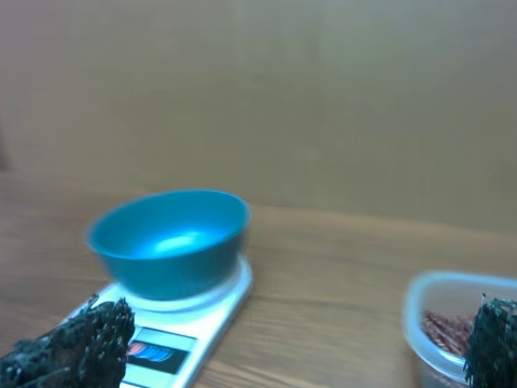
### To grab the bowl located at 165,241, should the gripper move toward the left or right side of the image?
Left.

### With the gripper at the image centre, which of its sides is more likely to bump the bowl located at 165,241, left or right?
Left.

